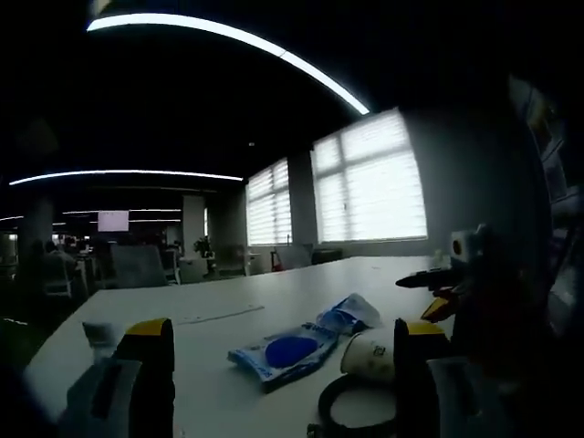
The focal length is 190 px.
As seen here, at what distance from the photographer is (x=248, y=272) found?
276.6 centimetres

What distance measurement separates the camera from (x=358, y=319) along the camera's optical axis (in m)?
0.405

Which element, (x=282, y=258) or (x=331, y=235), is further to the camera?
(x=331, y=235)

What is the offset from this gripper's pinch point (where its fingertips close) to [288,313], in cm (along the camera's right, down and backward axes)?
(0.1, 20.0, -44.2)

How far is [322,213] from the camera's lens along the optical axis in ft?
10.416

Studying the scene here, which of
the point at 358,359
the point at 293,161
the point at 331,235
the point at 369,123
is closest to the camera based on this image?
the point at 358,359

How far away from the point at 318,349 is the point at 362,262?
1.323m

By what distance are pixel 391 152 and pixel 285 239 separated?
255.4cm

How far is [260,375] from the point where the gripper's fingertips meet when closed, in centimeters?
20.0

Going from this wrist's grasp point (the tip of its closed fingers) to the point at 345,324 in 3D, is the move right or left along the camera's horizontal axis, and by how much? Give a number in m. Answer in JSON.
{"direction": "right", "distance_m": 0.130}

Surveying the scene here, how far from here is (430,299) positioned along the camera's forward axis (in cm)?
48.3

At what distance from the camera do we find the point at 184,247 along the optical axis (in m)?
4.952

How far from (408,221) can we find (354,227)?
0.827m

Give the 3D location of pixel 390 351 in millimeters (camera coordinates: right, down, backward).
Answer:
(136, 161, -199)

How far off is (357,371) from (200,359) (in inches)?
11.40

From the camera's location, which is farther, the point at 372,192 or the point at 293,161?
the point at 293,161

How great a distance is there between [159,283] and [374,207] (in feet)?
8.500

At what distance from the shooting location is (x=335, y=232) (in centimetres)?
298.6

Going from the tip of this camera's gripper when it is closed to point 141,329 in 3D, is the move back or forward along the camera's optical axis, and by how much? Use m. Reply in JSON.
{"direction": "back", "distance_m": 0.058}

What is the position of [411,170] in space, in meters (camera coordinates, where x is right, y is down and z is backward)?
(1.525, -0.784, -1.985)

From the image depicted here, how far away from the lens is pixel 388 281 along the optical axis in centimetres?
81.6

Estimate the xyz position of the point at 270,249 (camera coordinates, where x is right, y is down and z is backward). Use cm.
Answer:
(-41.1, 36.9, -424.3)

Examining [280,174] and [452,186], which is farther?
[280,174]

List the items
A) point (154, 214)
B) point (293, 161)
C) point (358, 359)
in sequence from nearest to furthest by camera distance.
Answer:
point (358, 359)
point (293, 161)
point (154, 214)

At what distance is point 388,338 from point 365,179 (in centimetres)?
254.8

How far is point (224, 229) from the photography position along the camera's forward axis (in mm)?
5709

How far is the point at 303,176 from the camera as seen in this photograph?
11.116 feet
